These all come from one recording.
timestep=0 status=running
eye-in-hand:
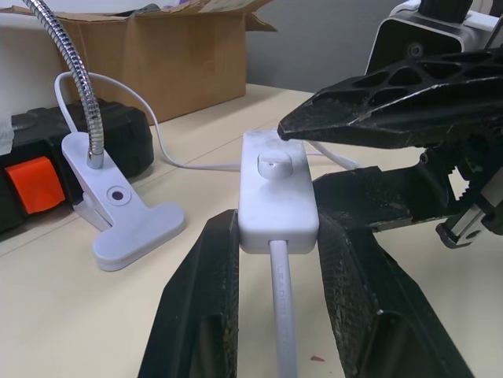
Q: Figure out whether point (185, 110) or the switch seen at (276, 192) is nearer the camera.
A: the switch seen at (276, 192)
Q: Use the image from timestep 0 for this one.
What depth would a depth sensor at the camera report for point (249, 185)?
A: 4 inches
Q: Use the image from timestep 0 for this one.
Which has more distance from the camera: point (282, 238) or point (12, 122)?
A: point (12, 122)
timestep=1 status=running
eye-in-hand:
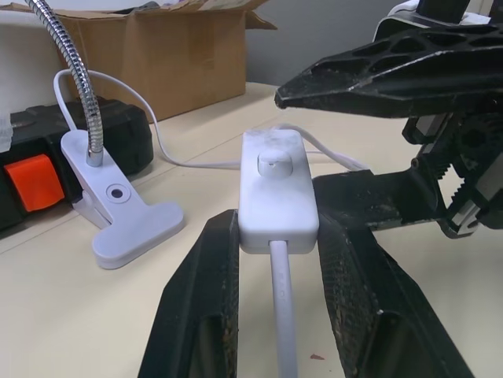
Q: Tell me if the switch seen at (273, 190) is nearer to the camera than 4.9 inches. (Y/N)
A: Y
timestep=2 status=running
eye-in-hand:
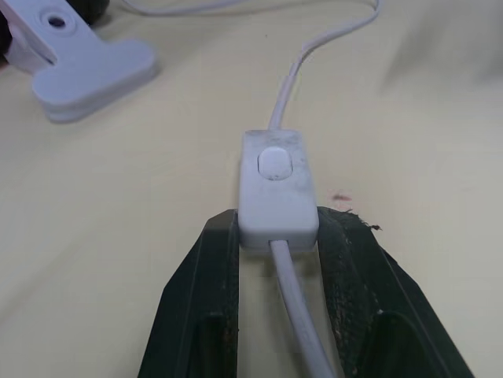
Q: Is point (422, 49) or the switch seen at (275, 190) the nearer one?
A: the switch seen at (275, 190)
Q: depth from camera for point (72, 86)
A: 6 inches
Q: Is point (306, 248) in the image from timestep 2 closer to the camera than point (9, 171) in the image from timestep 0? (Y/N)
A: Y
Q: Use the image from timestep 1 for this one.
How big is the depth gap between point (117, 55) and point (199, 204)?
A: 5 inches
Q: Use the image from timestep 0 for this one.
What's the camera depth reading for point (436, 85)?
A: 3 inches
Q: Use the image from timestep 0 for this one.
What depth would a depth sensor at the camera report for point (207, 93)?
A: 22 inches
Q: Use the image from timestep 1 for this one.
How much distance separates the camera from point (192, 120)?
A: 19 inches
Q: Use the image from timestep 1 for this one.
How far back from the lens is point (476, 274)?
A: 8 inches
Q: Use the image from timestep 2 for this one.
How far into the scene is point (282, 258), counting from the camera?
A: 3 inches
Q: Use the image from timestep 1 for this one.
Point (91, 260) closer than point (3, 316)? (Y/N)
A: N
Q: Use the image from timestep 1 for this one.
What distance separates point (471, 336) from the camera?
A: 6 inches
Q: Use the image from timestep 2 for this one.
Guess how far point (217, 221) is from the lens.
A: 3 inches
